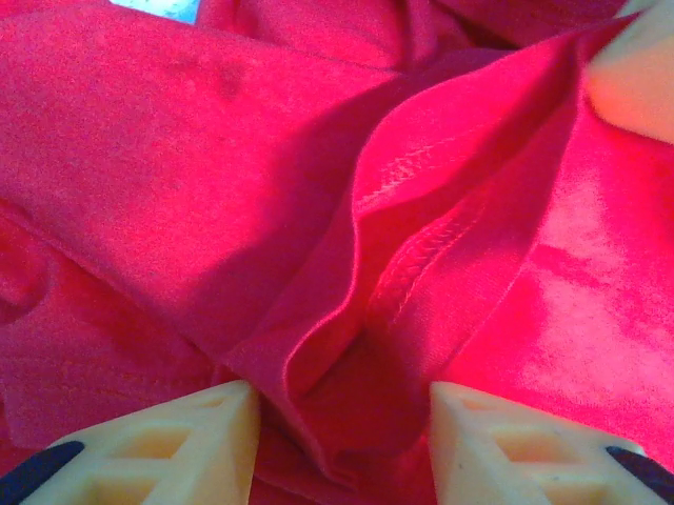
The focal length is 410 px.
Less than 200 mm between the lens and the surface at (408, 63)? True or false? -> True.
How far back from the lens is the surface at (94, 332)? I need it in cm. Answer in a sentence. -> The range from the camera to the surface at (94, 332) is 10.3 cm.
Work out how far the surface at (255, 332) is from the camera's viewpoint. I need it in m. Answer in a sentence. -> The surface at (255, 332) is at a depth of 0.100 m.
